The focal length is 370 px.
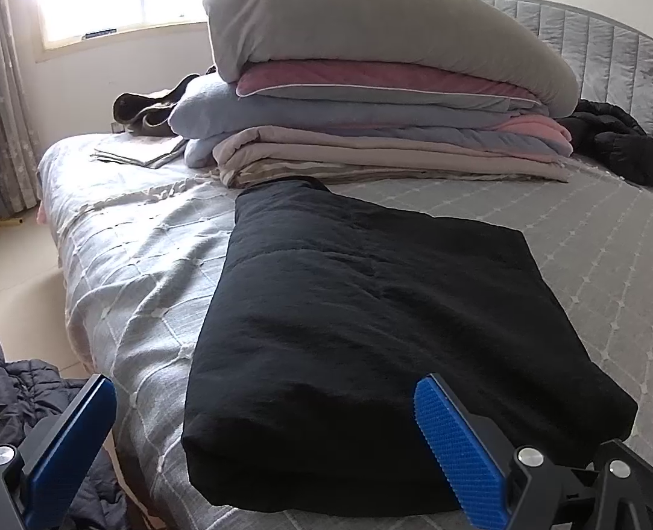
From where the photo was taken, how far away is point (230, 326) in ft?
0.697

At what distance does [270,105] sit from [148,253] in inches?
14.50

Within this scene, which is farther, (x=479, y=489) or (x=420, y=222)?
(x=420, y=222)

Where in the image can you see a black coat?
[622,140]

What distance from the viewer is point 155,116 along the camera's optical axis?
1.008 meters

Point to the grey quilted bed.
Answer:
(628, 267)

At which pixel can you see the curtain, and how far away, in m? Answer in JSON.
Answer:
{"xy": [0, 41], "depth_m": 1.059}

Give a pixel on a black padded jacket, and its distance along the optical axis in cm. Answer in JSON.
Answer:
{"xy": [375, 339], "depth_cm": 20.6}

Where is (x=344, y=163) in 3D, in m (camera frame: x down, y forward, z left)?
(-0.194, 0.695, -0.038)

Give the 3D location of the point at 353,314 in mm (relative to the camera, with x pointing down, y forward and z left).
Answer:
(30, 224, -17)

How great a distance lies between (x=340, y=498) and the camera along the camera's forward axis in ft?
0.598

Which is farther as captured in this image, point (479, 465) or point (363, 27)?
point (363, 27)

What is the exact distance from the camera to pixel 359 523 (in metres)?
0.190

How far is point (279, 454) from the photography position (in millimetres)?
154

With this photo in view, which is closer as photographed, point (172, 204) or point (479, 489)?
point (479, 489)

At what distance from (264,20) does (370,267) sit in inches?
16.98

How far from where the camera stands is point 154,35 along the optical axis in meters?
1.894

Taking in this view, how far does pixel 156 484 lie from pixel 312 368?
181mm

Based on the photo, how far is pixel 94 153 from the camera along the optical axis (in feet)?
2.822

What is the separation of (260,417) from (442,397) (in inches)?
3.44

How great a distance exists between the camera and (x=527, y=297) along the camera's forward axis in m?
0.274
